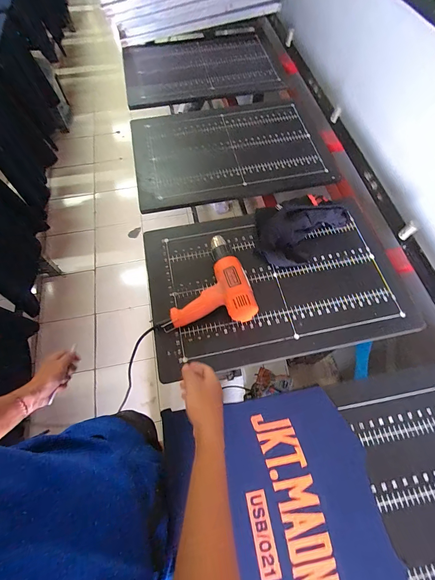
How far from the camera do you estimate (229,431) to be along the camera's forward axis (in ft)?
1.839

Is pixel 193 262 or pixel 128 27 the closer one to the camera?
pixel 193 262

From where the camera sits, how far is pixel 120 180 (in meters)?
2.434

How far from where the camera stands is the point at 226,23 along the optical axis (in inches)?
51.55

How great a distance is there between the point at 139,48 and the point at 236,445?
1.669 metres

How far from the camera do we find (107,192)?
240.2 cm

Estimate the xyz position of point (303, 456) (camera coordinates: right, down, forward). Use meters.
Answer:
(0.161, 0.313, 0.537)

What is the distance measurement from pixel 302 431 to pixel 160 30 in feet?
5.420

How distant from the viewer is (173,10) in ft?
3.956

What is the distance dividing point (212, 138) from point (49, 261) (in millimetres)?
1419

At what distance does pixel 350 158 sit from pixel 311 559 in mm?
1112

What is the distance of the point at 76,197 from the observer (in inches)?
94.55

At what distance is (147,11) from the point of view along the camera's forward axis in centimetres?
119.3

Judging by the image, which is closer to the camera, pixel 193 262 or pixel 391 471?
pixel 391 471

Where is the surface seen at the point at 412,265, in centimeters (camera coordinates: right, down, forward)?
(50.2, -6.3, 73.7)

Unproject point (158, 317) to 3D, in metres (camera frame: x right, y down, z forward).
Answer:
(-0.138, 0.065, 0.670)

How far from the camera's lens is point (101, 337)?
168.9 centimetres

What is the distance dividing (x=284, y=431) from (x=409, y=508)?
23.9 centimetres

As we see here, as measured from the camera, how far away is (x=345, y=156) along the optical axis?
3.395 feet

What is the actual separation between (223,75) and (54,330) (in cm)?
159.8

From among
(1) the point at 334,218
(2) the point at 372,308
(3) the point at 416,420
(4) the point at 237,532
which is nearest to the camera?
(4) the point at 237,532

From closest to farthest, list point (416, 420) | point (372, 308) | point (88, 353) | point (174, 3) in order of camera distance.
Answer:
point (416, 420) → point (372, 308) → point (174, 3) → point (88, 353)

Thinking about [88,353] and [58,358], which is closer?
[58,358]
